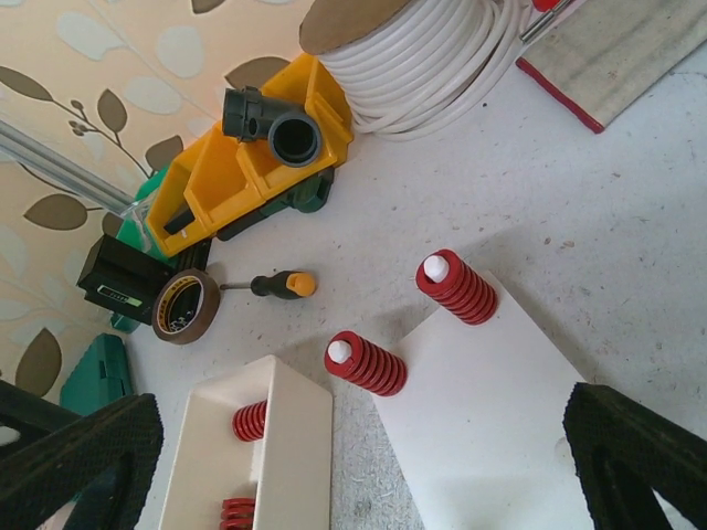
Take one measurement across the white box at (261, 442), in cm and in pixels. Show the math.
Real size ≈ 12.2 cm
Opposite edges: (179, 442), (330, 442)
Apparent size = 330 - 179 = 151 px
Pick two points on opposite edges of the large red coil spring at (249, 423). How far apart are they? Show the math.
Real size ≈ 3.1 cm
Opposite edges: (249, 405), (249, 441)
Apparent size = 441 - 405 = 36 px
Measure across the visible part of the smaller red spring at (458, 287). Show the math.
Real size ≈ 2.8 cm
Opposite edges: (444, 306), (472, 269)
Apparent size = √((472 - 444)² + (306 - 269)²) = 46 px
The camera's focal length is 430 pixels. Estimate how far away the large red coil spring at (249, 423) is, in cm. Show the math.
Distance = focal length × real size / apparent size = 430 × 3.1 / 36 = 37.0 cm
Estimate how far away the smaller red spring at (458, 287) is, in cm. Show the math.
Distance = focal length × real size / apparent size = 430 × 2.8 / 46 = 26.2 cm
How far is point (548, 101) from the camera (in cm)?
35.0
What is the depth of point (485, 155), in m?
0.368
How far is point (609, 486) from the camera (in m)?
0.083
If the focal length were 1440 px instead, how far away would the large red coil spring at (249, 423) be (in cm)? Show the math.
Distance = focal length × real size / apparent size = 1440 × 3.1 / 36 = 124.0 cm
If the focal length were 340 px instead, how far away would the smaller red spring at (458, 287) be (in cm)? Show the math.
Distance = focal length × real size / apparent size = 340 × 2.8 / 46 = 20.7 cm
